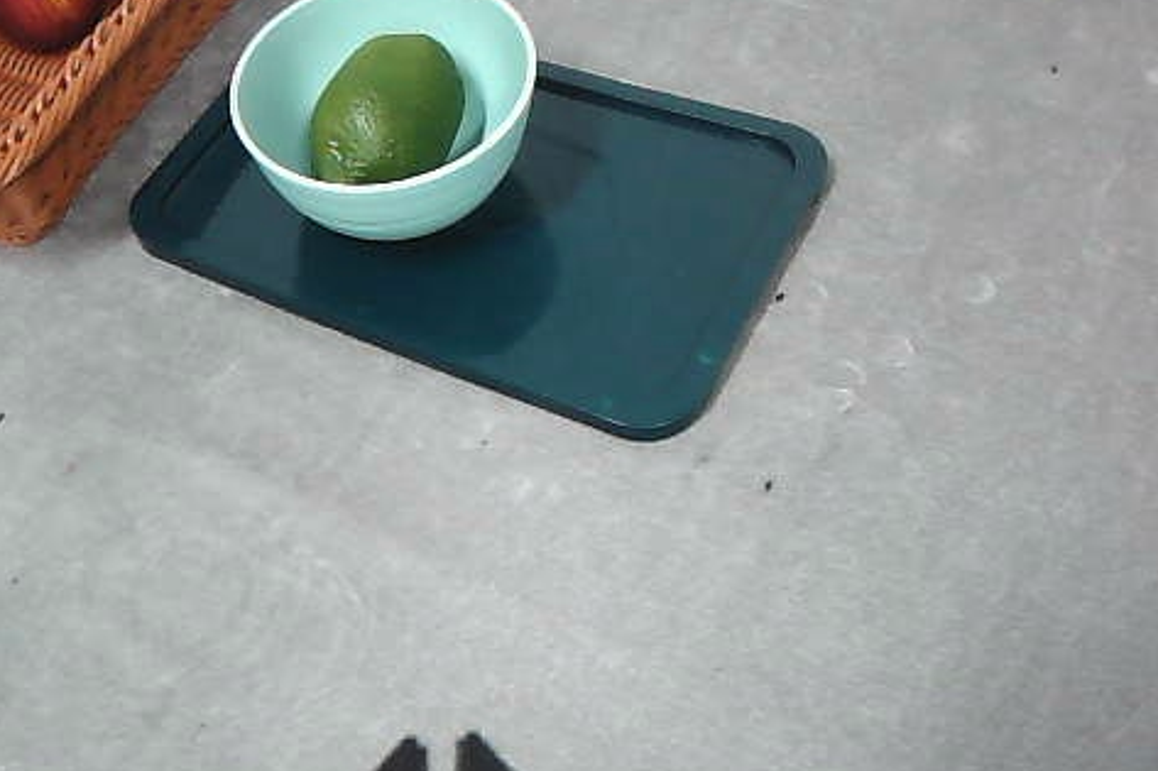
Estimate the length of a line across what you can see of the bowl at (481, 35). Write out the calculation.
Physical size ≈ 12.0 cm
Edge pixels: (230, 82), (528, 124)
Apparent size = sqrt((528 - 230)^2 + (124 - 82)^2) = 301 px
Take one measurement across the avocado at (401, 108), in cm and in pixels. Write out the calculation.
Physical size ≈ 6.2 cm
Edge pixels: (314, 108), (463, 108)
Apparent size = 463 - 314 = 149 px
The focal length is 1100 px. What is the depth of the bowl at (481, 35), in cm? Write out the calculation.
Depth = focal length * physical size / apparent size = 1100 * 12.0 / 301 = 43.9 cm
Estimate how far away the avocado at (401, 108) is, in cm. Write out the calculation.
Depth = focal length * physical size / apparent size = 1100 * 6.2 / 149 = 45.8 cm
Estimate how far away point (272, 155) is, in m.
0.446
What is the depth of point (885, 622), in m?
0.363
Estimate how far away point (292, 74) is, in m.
0.463
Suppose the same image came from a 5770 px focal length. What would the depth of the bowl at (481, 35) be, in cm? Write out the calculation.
Depth = focal length * physical size / apparent size = 5770 * 12.0 / 301 = 230.0 cm
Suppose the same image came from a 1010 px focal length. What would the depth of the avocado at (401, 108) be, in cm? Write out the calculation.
Depth = focal length * physical size / apparent size = 1010 * 6.2 / 149 = 42.0 cm
